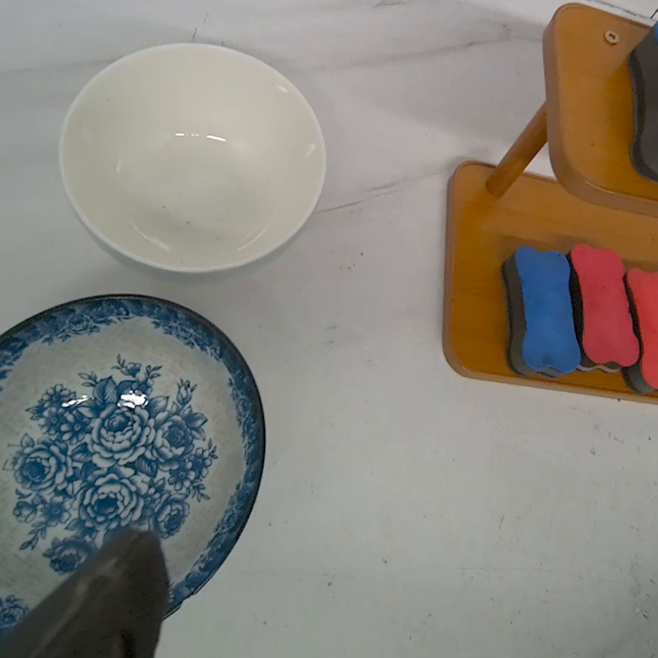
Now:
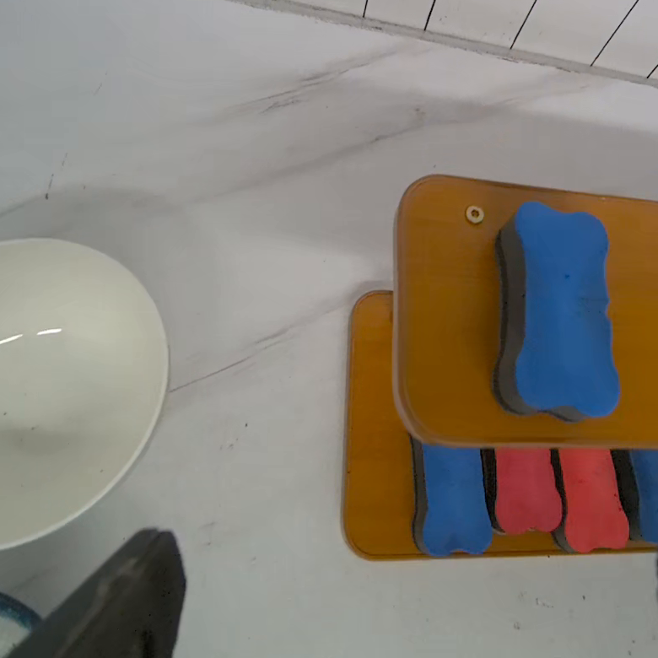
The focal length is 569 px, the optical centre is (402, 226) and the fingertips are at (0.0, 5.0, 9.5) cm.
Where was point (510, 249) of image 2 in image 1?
[645, 57]
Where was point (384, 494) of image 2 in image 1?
[481, 323]
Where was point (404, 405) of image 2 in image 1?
[564, 160]
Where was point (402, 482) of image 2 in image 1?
[497, 315]
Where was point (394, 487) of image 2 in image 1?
[490, 318]
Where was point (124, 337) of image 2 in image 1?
[282, 143]
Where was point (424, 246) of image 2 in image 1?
[573, 52]
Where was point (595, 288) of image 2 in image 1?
out of view
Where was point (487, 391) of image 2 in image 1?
[627, 161]
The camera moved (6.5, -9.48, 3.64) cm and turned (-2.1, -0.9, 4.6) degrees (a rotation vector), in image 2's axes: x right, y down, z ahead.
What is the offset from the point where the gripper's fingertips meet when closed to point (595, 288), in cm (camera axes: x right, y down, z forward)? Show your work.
Match in image 1: out of view, so can't triangulate
Depth by eye ~ 19.9 cm
Right of the camera ~ 6.7 cm
Down from the camera ~ 2.0 cm
From the fingertips = (right, down, depth) - fingertips = (6.7, 2.0, 19.9) - (0.0, 5.0, 9.5) = (6.7, -3.0, 10.4) cm
Would closing now pinch that exact spot? no
